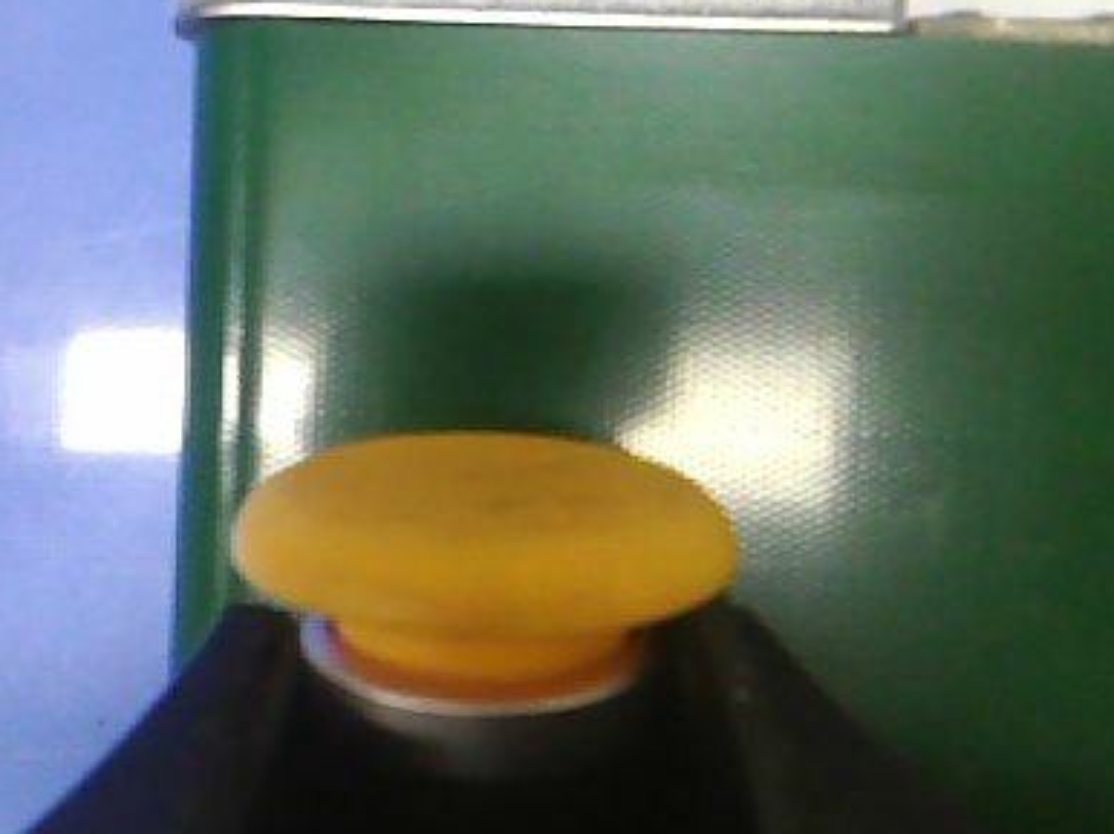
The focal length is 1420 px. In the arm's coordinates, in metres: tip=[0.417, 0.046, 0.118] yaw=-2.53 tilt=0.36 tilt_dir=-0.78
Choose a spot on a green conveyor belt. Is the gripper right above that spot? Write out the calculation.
Green conveyor belt: at (945, 477)
Going straight down, the gripper lands at: (478, 791)
Gap right in the picture ~ 0.046 m
Gap up in the picture ~ 0.025 m
Picture right, in the arm's axes = (cos(yaw), sin(yaw)) = (cos(-2.53), sin(-2.53)) = (-0.819, -0.574)
Picture up, in the arm's axes = (-sin(yaw), cos(yaw)) = (0.574, -0.819)
Move = gap right * picture right + gap up * picture up = 0.046 * (-0.819, -0.574) + 0.025 * (0.574, -0.819) = (-0.023, -0.047) m
Target = tip + move = (0.417, 0.046) + (-0.023, -0.047) = (0.394, -0.001) m
Distance to move = sqrt((-0.023)**2 + (-0.047)**2) = 0.052 m
Lined up (within 0.02 m)? 0.052 >= 0.02, so no
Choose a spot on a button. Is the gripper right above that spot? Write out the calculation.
Button: at (483, 541)
Going straight down, the gripper lands at: (478, 791)
Gap right in the picture ~ 0.000 m
Gap up in the picture ~ 0.021 m
Picture right, in the arm's axes = (cos(yaw), sin(yaw)) = (cos(-2.53), sin(-2.53)) = (-0.819, -0.574)
Picture up, in the arm's axes = (-sin(yaw), cos(yaw)) = (0.574, -0.819)
Move = gap right * picture right + gap up * picture up = 0.000 * (-0.819, -0.574) + 0.021 * (0.574, -0.819) = (0.012, -0.017) m
Target = tip + move = (0.417, 0.046) + (0.012, -0.017) = (0.429, 0.029) m
Distance to move = sqrt(0.012**2 + (-0.017)**2) = 0.021 m
Lined up (within 0.02 m)? 0.021 >= 0.02, so no
